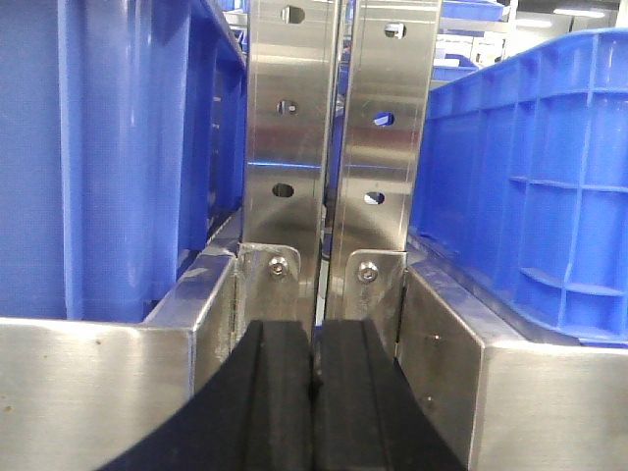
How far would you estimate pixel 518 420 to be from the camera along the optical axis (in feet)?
0.700

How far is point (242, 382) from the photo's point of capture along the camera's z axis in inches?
3.39

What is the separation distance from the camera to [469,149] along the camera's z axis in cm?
39.7

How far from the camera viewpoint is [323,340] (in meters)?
0.100

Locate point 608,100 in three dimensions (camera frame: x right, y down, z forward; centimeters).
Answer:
(15.1, -5.5, 24.1)

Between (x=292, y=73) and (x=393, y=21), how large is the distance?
0.062 m

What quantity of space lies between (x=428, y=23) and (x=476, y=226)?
0.159 metres

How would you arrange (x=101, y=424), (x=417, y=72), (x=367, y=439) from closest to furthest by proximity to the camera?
(x=367, y=439) < (x=101, y=424) < (x=417, y=72)

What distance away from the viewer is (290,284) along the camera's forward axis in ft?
1.003

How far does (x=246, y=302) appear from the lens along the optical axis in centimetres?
31.1

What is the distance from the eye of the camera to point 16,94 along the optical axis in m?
0.199

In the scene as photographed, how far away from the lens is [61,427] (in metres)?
0.189

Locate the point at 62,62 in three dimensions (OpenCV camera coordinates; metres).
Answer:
(-0.094, -0.059, 0.191)

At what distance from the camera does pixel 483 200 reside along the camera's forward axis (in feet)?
1.174

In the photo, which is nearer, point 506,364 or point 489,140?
point 506,364

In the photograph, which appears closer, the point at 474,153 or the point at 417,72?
the point at 417,72

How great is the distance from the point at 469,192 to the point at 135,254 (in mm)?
268

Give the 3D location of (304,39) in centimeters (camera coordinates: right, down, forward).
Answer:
(0.1, -9.5, 26.9)

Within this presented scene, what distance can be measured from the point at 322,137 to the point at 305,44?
52mm

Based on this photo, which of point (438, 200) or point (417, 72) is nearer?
point (417, 72)

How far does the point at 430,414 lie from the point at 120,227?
194 mm

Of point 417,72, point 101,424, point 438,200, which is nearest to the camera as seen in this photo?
point 101,424

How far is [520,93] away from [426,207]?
0.248m
